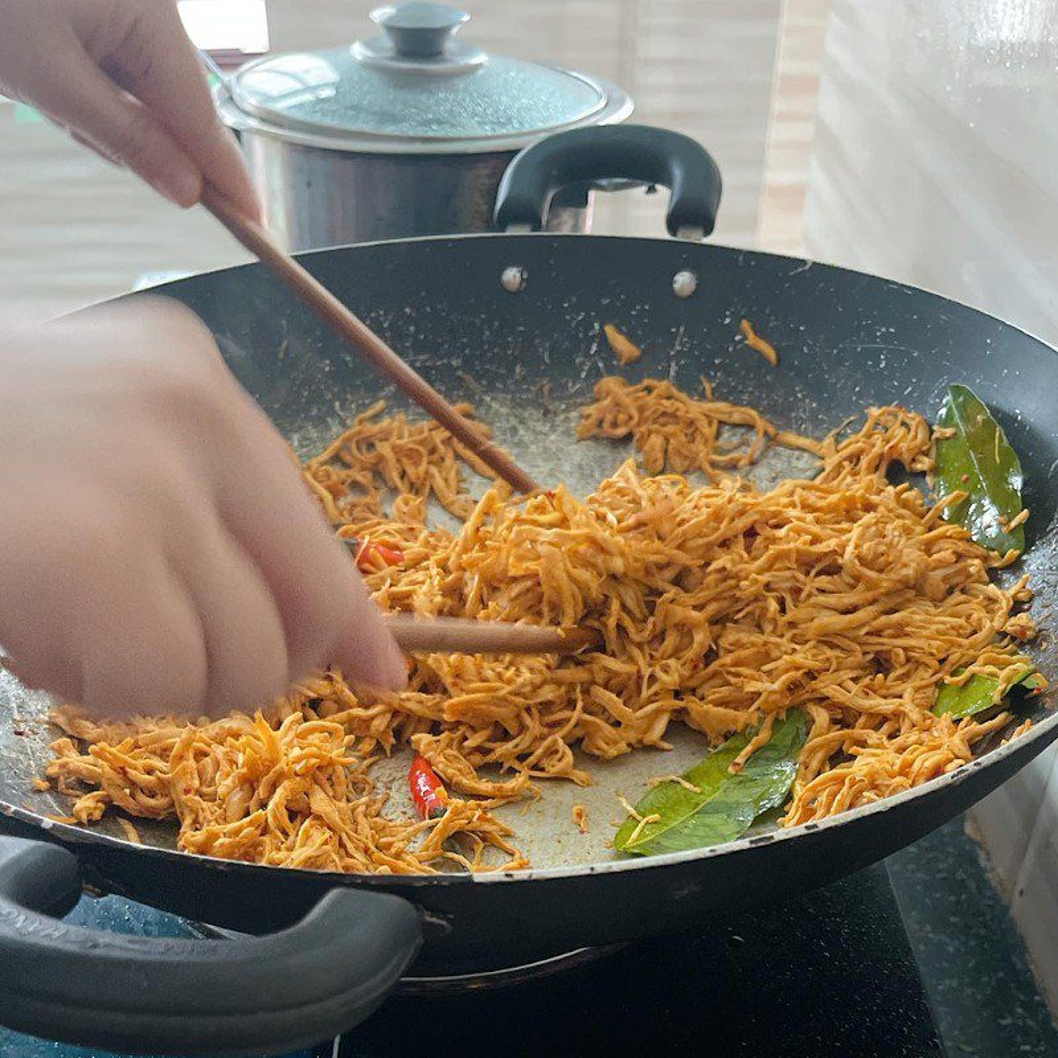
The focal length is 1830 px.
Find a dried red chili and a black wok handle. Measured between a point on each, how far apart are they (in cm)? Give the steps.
Dried red chili: at (426, 788), depth: about 60.5 cm
Black wok handle: at (612, 164), depth: about 77.7 cm
Gap across the image: about 25.0 cm
Depth gap = 77.7 - 60.5 = 17.2 cm
Distance = sqrt(gap across the image^2 + depth gap^2) = sqrt(25.0^2 + 17.2^2) = 30.3 cm
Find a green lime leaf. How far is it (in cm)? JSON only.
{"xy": [718, 794], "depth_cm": 60.2}
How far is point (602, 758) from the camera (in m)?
0.629
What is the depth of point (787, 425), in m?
0.776
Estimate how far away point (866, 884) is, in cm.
62.2
